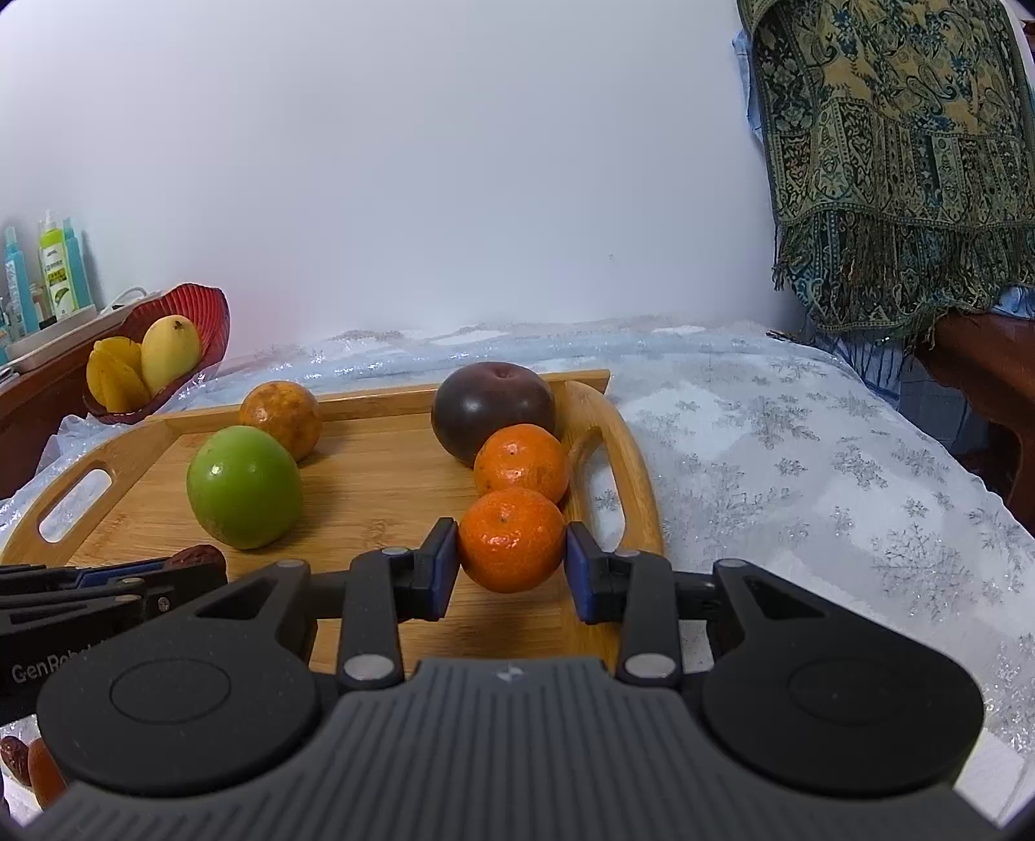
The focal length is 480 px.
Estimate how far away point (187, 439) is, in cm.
32.3
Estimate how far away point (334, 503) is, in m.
0.237
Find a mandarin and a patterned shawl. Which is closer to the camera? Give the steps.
Mandarin: at (512, 532), depth: about 12.6 cm
Patterned shawl: at (864, 171), depth: about 37.9 cm
Compare the depths: 12.6 < 37.9
Closer to the camera: mandarin
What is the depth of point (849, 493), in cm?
20.6
